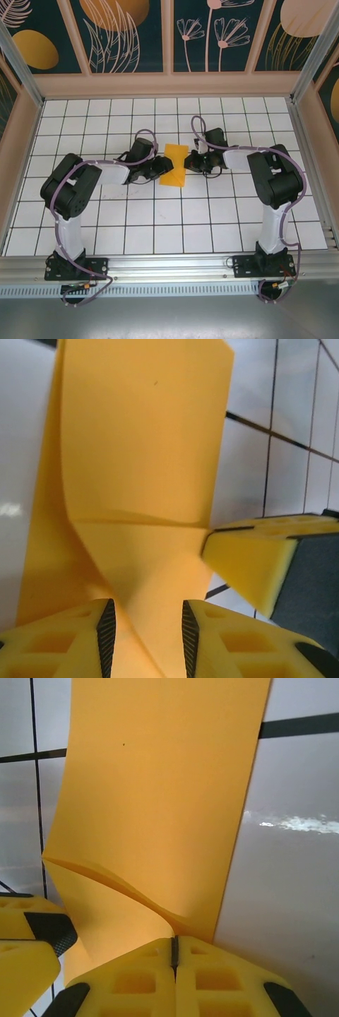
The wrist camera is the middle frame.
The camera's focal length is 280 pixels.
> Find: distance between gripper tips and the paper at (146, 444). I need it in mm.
~62 mm
